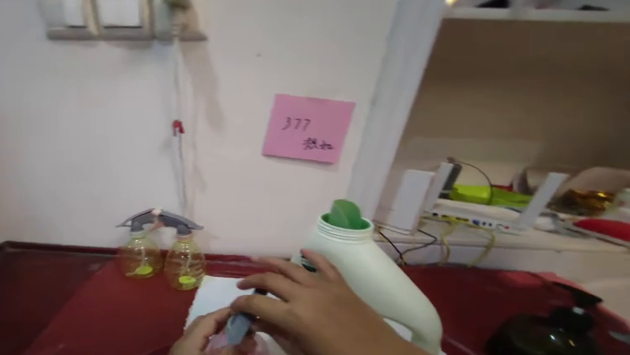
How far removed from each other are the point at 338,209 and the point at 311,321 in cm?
14.8

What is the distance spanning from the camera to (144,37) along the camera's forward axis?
370 mm

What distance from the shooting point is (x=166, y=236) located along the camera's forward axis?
0.517 metres

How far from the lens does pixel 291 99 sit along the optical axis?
475 mm

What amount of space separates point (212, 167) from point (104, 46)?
0.311m

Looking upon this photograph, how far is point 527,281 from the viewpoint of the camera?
0.725 m

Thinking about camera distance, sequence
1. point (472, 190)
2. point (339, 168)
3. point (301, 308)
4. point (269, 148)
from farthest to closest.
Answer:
1. point (472, 190)
2. point (339, 168)
3. point (269, 148)
4. point (301, 308)

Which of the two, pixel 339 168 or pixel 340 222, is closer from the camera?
pixel 340 222

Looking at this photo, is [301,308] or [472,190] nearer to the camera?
[301,308]

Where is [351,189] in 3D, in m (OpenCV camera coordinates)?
(0.064, 0.032, 0.560)

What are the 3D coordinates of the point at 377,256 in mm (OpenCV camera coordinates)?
(61, 109, 299)

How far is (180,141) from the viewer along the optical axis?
430 mm

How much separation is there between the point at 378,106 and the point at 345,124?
0.196ft

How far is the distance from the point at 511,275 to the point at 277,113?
0.698 meters

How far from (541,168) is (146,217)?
132.1 centimetres

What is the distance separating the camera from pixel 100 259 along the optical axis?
17.92 inches

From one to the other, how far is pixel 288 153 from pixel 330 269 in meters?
0.308

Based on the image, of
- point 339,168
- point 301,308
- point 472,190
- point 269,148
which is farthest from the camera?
point 472,190

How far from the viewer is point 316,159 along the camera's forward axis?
0.520 metres

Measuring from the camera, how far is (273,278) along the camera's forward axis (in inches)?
8.94

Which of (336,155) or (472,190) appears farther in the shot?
(472,190)

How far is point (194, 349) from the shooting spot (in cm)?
20.5

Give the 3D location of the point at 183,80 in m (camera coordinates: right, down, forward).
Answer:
(-0.217, -0.217, 0.415)
